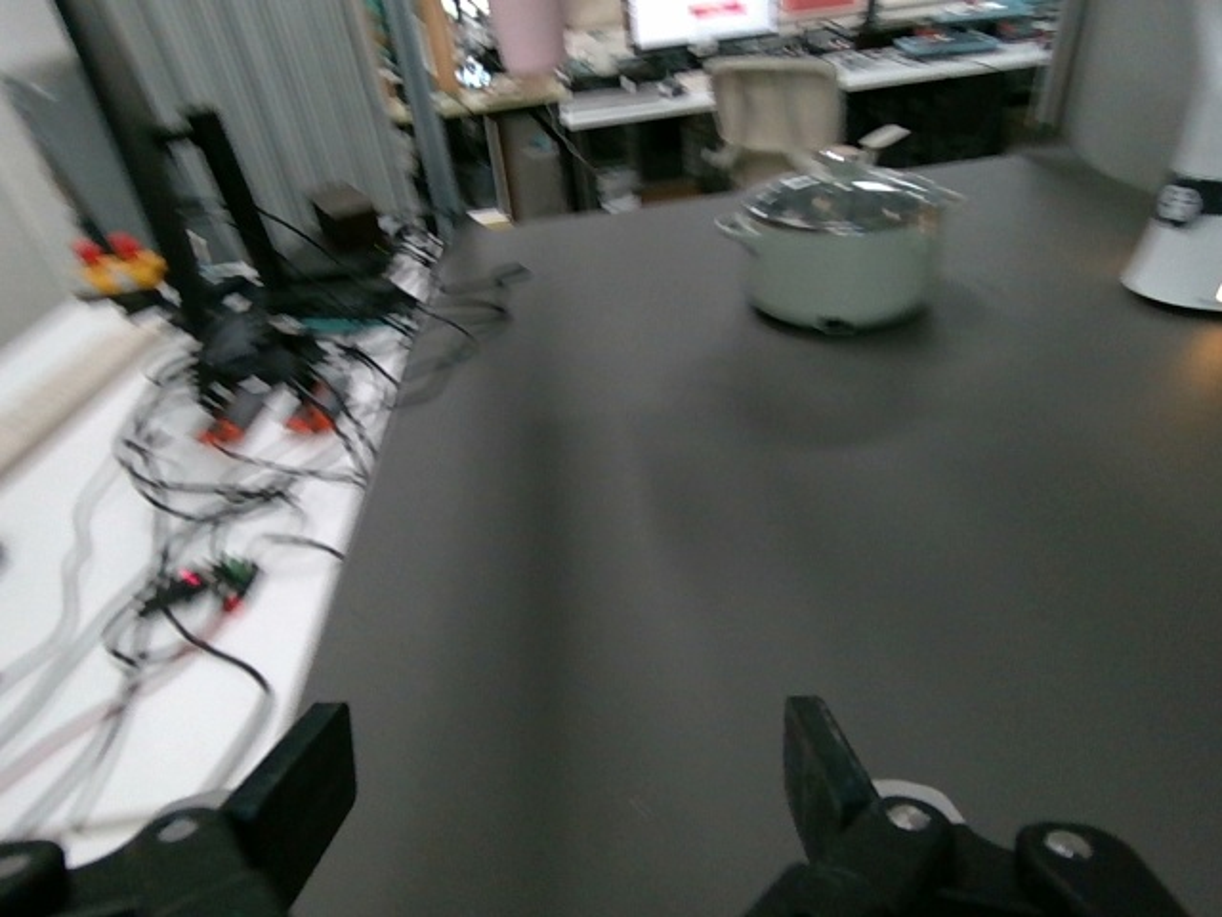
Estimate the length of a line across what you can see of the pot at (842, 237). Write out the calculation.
Actual size ≈ 24.7 cm
Opposite edges: (742, 210), (935, 271)
Apparent size = √((935 − 742)² + (271 − 210)²) = 202 px
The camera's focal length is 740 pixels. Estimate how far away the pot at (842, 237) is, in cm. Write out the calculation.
Depth = focal length × actual size / apparent size = 740 × 24.7 / 202 = 90.5 cm
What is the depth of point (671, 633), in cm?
56.3
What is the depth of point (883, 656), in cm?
52.4
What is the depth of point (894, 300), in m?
0.891
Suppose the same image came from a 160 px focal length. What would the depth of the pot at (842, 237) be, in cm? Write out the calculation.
Depth = focal length × actual size / apparent size = 160 × 24.7 / 202 = 19.6 cm
